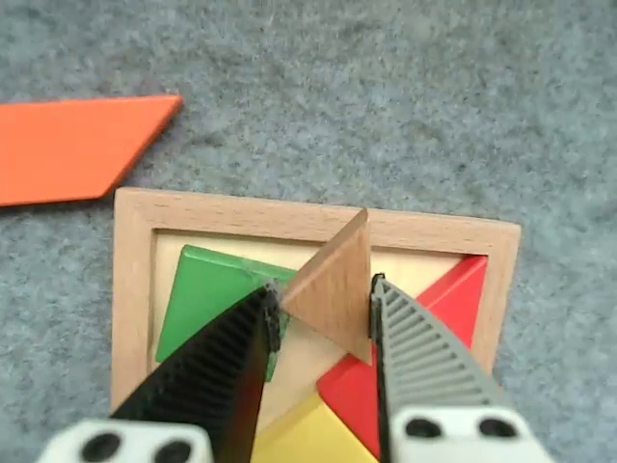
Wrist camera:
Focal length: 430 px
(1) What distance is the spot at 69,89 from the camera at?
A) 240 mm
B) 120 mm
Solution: B
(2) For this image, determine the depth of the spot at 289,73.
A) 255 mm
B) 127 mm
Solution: B
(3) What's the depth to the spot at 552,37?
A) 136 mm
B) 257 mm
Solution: A
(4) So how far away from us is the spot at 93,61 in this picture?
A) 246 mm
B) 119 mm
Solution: B
